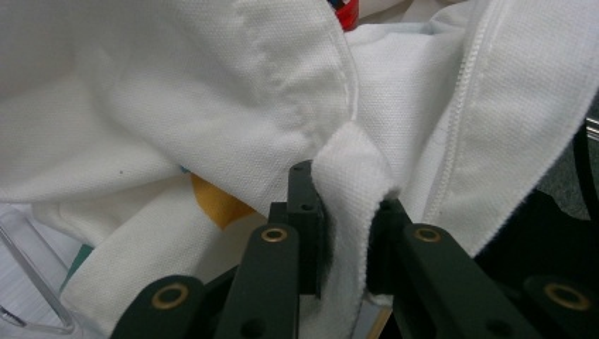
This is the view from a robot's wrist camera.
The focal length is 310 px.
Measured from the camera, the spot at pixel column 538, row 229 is 28 centimeters away.
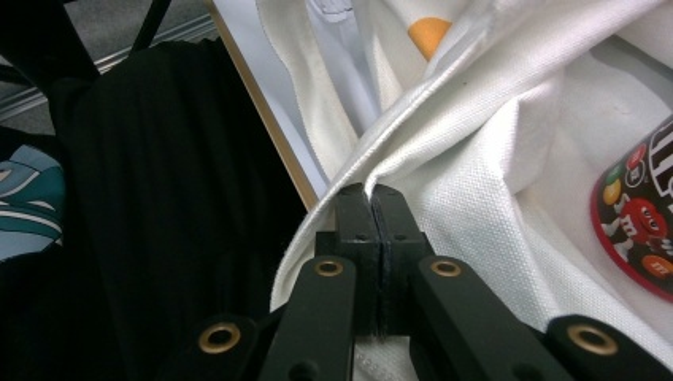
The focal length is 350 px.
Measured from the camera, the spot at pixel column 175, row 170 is 25 centimeters away.
